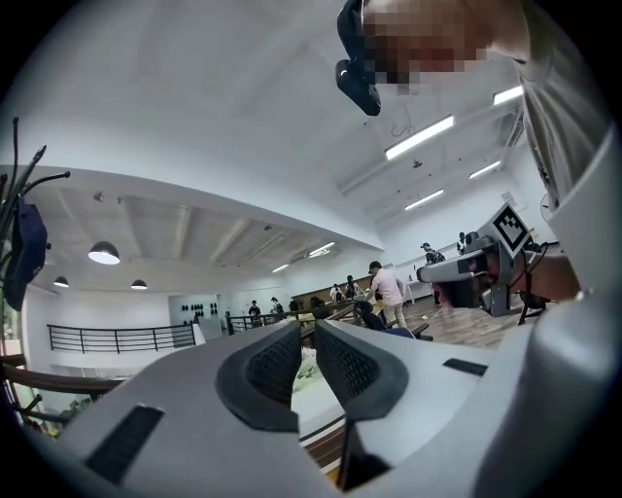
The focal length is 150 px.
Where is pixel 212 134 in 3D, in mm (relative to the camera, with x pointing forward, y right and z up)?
(1059, -964, 1130)

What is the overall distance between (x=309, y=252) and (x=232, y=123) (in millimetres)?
4646

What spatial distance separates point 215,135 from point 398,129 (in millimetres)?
2778

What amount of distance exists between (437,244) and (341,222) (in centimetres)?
393.5

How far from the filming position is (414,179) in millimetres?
3301

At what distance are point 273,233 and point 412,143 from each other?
402.8cm

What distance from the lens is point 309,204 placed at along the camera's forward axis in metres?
1.907

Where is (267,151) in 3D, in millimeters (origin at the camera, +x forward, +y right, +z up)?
(1659, -555, 1278)

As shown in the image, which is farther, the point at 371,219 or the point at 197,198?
the point at 371,219

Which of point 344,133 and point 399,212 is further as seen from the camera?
point 399,212

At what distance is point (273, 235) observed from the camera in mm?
4573

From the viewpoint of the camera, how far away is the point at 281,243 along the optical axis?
502.6cm

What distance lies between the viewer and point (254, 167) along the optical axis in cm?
135.4

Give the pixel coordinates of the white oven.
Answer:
(317, 404)

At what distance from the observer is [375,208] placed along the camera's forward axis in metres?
4.369

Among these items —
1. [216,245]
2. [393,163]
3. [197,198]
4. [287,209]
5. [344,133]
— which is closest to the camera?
[197,198]

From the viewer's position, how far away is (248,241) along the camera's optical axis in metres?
4.500

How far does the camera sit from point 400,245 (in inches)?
180.08
